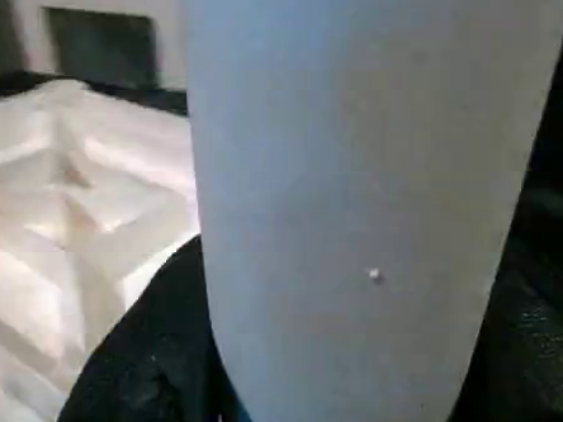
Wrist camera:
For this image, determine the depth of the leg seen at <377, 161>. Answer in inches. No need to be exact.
2 in or so.
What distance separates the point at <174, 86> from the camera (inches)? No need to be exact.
That's 28 in.
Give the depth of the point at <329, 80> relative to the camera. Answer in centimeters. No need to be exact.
Approximately 5 cm.
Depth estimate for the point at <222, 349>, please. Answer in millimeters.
It's 70 mm away.
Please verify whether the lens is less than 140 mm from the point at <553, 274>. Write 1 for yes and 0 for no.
0
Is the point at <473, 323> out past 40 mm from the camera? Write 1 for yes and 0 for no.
1
